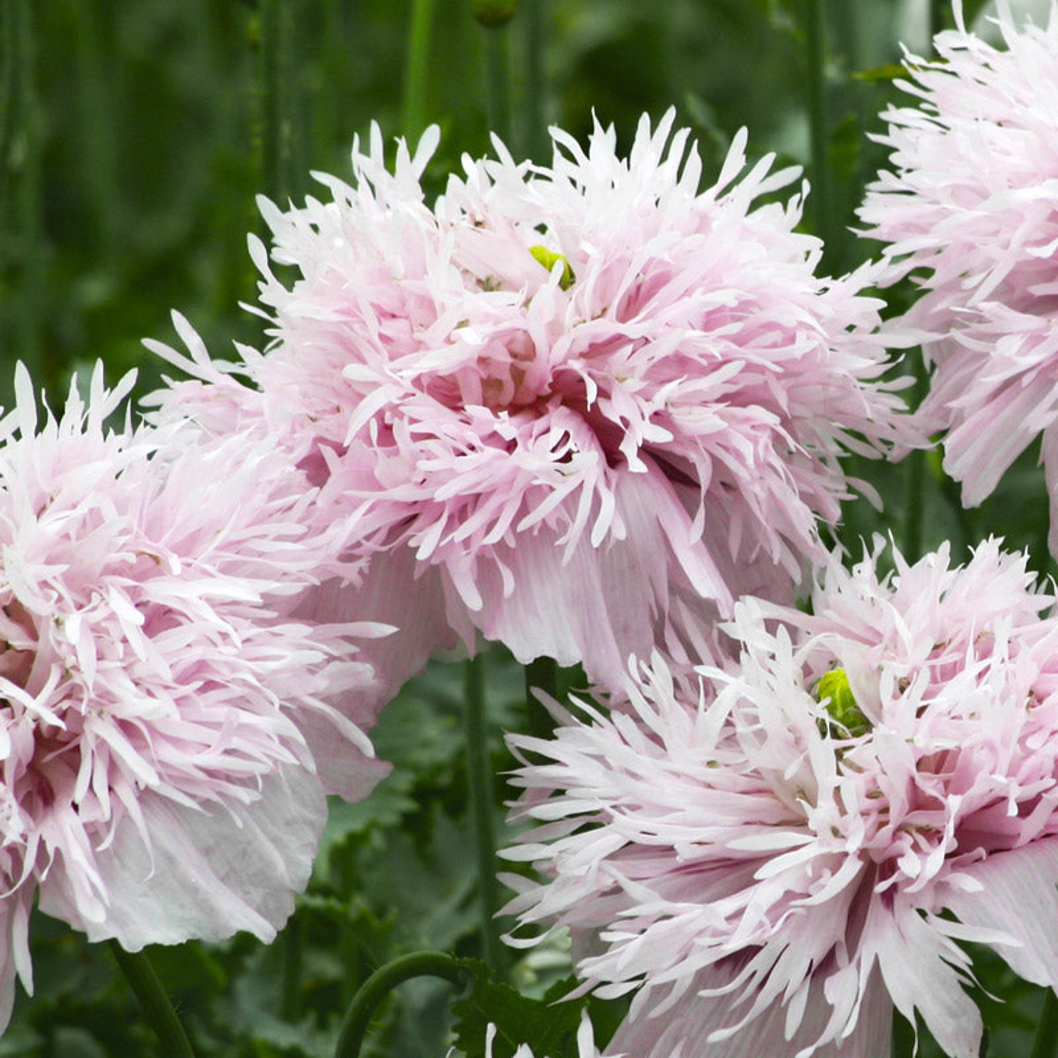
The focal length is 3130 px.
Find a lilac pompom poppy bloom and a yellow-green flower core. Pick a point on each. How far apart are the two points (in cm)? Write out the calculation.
Lilac pompom poppy bloom: at (562, 389), depth ≈ 43.0 cm
Yellow-green flower core: at (841, 702), depth ≈ 39.7 cm
Offset in the image plane ≈ 5.4 cm
Depth offset = 43.0 − 39.7 = 3.3 cm
Total distance = √(offset in the image plane² + depth offset²) = √(5.4² + 3.3²) = 6.3 cm
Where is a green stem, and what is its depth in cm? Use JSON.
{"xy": [482, 810], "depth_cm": 52.2}
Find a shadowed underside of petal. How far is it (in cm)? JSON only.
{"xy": [201, 868], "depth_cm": 38.8}
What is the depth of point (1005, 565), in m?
0.420
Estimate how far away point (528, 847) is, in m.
0.401
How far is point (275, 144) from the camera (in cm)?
55.2
